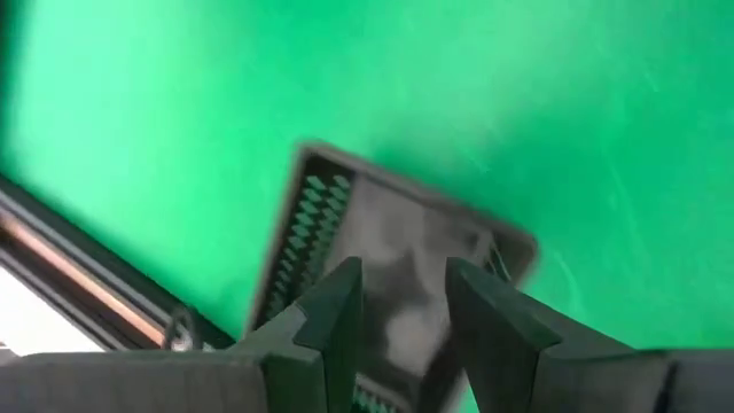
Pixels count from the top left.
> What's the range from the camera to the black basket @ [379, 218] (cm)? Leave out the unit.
21
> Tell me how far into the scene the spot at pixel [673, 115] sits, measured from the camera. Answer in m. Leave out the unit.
0.17
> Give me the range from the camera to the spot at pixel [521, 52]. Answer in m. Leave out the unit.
0.19
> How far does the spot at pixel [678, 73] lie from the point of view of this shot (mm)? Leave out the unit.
168
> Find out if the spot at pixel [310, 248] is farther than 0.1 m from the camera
Yep.
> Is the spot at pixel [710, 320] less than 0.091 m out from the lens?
Nope.
